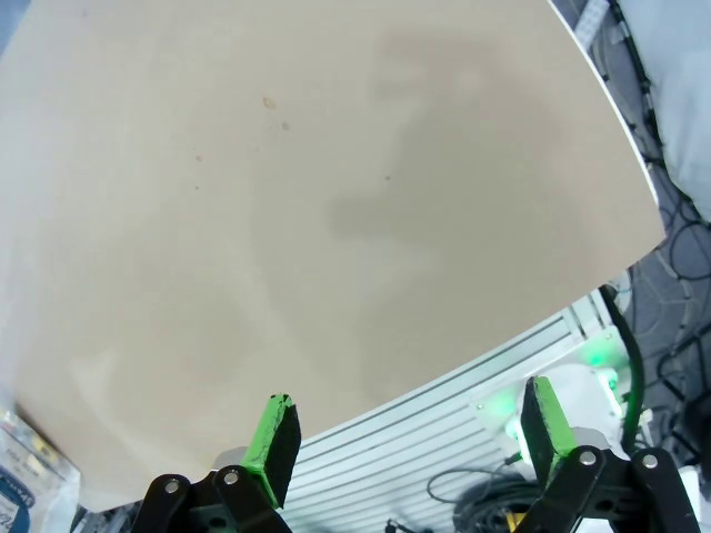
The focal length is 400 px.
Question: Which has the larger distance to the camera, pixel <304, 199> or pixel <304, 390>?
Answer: Pixel <304, 390>

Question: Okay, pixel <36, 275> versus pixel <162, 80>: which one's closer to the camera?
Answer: Pixel <162, 80>

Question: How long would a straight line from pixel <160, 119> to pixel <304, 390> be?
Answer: 299 millimetres

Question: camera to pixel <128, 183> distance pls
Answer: 310 millimetres

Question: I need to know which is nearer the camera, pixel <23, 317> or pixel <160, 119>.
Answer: Pixel <160, 119>

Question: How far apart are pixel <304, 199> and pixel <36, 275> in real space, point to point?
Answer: 335 millimetres

